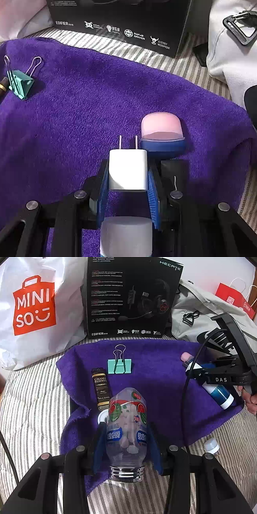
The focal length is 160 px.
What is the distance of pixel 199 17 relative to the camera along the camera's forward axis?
0.156 m

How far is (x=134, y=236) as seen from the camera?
79 millimetres

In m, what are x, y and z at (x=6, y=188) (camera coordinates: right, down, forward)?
(-0.125, 0.063, 0.118)

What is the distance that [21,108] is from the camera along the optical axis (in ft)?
0.499

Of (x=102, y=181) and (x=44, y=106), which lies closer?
(x=102, y=181)

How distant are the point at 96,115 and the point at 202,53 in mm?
163

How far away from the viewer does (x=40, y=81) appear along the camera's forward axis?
0.164 metres

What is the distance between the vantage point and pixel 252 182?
12.2 centimetres

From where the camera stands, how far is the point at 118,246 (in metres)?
0.077

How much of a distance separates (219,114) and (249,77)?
43mm

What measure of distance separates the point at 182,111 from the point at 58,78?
139mm

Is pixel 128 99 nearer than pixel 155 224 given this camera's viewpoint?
No

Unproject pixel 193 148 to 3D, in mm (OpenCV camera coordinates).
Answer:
(58, 18, 131)

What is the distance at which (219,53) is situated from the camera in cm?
12.8

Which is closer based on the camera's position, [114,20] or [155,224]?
[155,224]

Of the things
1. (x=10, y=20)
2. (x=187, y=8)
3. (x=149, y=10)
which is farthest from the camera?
(x=10, y=20)

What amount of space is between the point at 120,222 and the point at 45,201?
0.076m

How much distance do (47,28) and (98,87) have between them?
0.197 metres

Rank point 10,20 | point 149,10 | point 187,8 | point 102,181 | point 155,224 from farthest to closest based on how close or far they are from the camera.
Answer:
1. point 10,20
2. point 149,10
3. point 187,8
4. point 102,181
5. point 155,224

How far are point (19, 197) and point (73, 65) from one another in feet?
0.481

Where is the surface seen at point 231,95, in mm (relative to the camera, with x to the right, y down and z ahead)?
(99, -31, 126)

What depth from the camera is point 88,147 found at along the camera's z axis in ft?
0.445

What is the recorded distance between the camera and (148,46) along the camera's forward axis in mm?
183
